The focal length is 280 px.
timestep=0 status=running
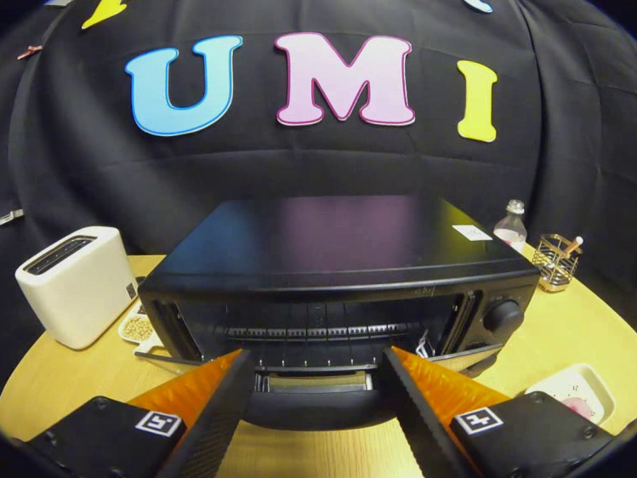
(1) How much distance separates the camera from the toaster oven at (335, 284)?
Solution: Around 0.180 m.
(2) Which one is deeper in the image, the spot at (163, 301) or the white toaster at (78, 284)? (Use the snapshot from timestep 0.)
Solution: The white toaster at (78, 284) is deeper.
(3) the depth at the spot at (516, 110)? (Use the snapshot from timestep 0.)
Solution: About 0.650 m.
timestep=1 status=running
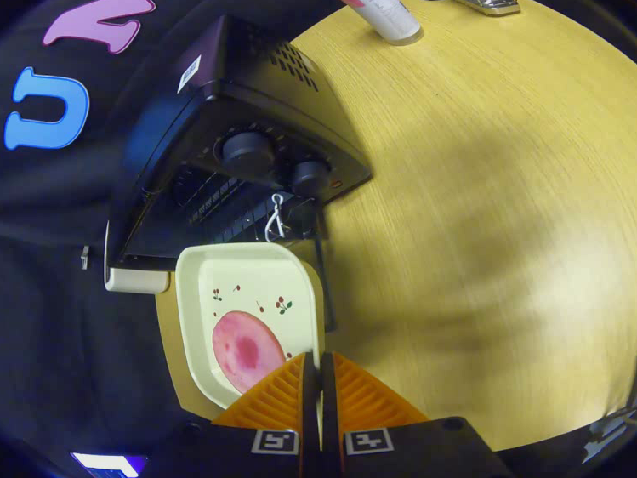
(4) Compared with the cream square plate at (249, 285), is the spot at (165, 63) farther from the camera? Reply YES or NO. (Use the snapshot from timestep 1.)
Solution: YES.
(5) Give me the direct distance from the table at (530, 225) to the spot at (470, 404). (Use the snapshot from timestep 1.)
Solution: About 0.202 m.
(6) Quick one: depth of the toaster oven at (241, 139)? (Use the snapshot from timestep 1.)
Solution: 0.164 m or so.
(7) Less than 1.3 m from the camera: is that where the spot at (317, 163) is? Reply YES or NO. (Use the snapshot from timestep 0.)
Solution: YES.
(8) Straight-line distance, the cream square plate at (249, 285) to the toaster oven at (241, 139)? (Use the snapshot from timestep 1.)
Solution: Straight line: 0.114 m.
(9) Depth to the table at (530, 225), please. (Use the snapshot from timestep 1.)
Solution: I'd say 0.183 m.
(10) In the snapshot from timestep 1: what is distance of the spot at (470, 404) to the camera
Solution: The depth is 0.197 m.
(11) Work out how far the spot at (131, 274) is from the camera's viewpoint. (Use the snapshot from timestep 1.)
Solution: It's 0.540 m away.
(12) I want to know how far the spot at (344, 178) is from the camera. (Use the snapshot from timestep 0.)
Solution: Depth: 0.707 m.
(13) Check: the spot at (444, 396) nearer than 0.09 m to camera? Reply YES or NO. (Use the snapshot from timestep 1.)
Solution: NO.
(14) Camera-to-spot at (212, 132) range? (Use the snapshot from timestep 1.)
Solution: 0.156 m from the camera.
